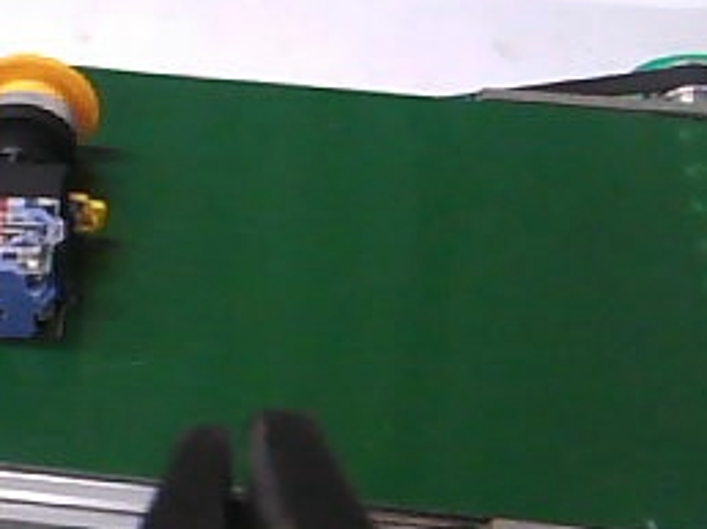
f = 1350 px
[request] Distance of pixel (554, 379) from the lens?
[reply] Its depth is about 0.351m.
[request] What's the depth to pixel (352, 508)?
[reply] Depth: 0.095m.
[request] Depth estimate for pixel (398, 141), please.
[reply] 0.406m from the camera.
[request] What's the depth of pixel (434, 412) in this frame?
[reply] 0.341m, roughly.
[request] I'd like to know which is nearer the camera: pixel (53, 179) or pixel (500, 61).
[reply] Pixel (53, 179).
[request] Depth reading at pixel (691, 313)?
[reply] 0.369m, roughly.
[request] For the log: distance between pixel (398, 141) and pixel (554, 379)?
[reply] approx 0.093m
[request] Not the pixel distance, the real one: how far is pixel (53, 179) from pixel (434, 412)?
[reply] Approximately 0.112m.
